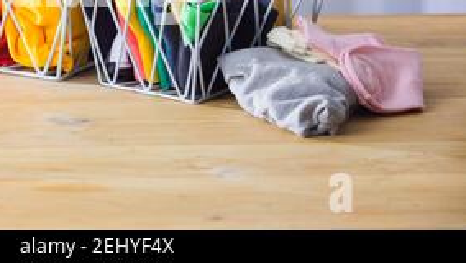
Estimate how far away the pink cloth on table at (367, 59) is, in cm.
219.4
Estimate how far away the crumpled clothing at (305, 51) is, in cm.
220.4
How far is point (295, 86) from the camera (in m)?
2.131
